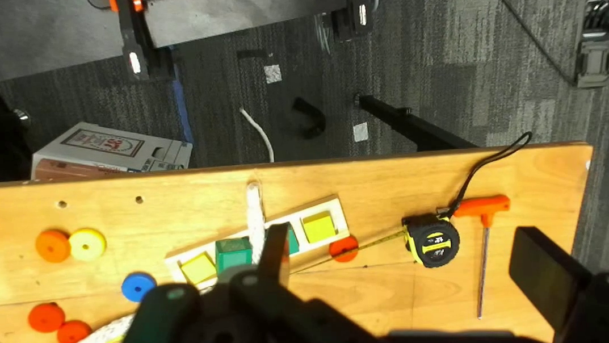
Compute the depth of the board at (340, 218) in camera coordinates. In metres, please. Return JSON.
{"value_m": 0.497}
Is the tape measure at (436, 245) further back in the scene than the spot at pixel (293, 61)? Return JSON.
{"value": false}
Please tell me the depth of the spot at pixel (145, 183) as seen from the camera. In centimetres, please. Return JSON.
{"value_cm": 47.5}
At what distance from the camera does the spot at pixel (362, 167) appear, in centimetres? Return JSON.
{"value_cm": 49.3}
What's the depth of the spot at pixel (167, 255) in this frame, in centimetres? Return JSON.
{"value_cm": 50.4}
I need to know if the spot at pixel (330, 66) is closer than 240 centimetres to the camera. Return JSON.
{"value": true}
